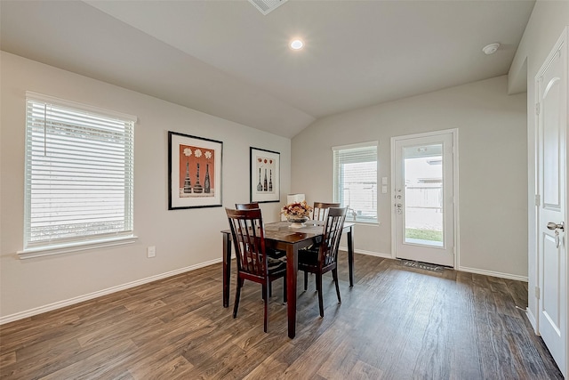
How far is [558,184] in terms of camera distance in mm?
1539

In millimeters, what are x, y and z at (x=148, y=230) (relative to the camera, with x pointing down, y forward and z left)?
(513, 3080, 1751)

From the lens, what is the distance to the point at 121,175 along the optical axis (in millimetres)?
2871

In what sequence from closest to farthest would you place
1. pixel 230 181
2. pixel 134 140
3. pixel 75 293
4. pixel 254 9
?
pixel 254 9, pixel 75 293, pixel 134 140, pixel 230 181

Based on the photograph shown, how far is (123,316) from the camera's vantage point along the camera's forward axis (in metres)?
2.24

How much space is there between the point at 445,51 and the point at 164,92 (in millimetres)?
3363

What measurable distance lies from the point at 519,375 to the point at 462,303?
1031 millimetres

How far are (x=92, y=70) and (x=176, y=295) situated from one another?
255 centimetres

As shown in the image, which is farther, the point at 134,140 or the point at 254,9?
the point at 134,140

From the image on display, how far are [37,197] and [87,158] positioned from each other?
560 mm

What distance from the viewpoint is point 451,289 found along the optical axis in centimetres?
282

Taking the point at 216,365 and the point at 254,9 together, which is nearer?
the point at 216,365

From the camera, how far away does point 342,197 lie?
475 centimetres

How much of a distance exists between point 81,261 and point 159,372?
5.66ft

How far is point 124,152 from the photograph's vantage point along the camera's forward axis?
290 cm

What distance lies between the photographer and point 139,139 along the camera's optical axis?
9.84ft

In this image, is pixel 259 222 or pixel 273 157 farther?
pixel 273 157

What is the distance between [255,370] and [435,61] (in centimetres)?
359

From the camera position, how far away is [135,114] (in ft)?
9.74

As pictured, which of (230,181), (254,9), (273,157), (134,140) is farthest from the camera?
(273,157)

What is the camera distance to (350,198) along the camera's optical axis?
464cm

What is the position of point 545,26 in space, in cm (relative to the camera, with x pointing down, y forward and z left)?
(-121, 177, -193)

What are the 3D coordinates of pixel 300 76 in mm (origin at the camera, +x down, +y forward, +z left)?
(-1505, 3174, -217)
